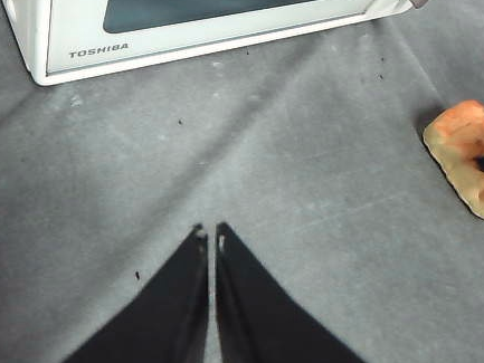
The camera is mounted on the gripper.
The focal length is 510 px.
Q1. How far apart are the fingertips and the bread at (462, 134)?
1) 27.2 in
2) 14.6 in
A1. 2

